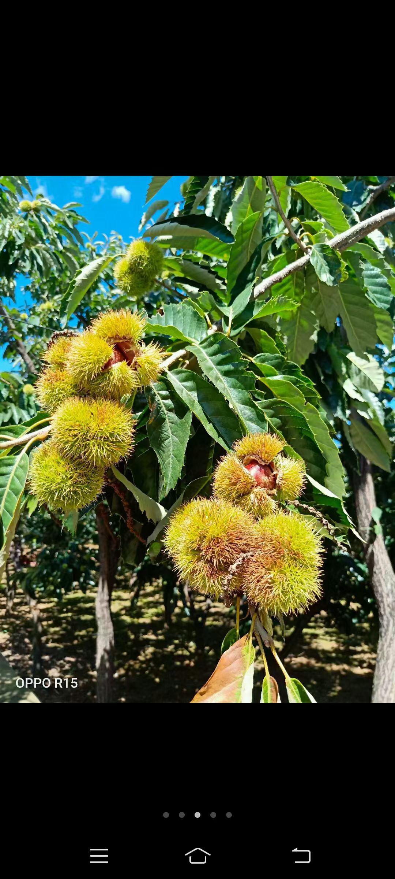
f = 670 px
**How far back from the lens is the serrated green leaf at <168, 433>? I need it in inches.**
roughly 21.9 in

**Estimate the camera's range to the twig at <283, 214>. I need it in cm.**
roughly 65.9 cm

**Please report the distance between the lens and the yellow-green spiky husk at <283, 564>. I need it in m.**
roughly 0.430 m

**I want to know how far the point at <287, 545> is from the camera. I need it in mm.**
roughly 438 mm

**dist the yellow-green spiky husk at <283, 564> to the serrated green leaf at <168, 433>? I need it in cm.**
roughly 17.2 cm

